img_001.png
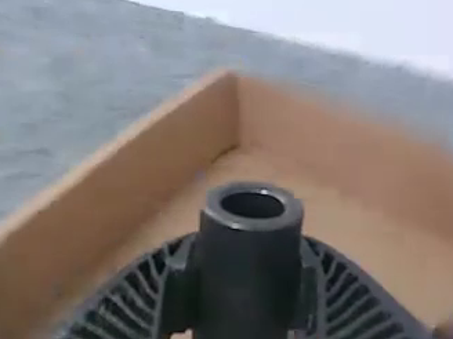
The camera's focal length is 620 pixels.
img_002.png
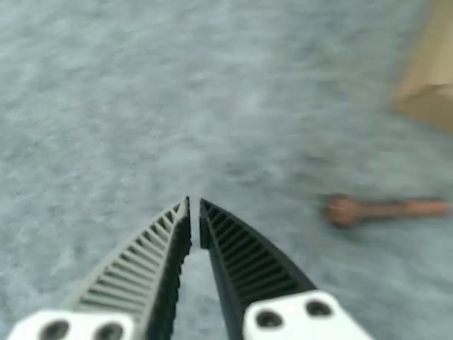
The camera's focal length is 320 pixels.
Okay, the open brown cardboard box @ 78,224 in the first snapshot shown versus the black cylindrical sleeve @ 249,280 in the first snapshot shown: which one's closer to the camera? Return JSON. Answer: {"value": "black cylindrical sleeve"}
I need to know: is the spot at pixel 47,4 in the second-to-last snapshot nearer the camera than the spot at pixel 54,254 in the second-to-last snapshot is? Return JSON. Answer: {"value": false}
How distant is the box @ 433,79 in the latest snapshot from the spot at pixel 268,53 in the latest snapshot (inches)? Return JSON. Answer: {"value_in": 3.3}
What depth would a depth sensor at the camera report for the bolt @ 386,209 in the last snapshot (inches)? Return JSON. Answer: {"value_in": 6.7}
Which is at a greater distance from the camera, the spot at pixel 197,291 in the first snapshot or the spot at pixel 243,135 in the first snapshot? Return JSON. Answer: {"value": "spot at pixel 243,135 in the first snapshot"}
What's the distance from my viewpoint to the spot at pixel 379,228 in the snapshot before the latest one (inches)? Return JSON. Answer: {"value_in": 10.2}
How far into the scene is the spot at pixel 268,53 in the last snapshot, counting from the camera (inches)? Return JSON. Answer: {"value_in": 7.3}
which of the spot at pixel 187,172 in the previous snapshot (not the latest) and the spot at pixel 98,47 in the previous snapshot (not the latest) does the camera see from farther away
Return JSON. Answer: {"value": "spot at pixel 98,47 in the previous snapshot (not the latest)"}
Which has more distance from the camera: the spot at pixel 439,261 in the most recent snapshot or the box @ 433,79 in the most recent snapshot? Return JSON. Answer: {"value": "spot at pixel 439,261 in the most recent snapshot"}
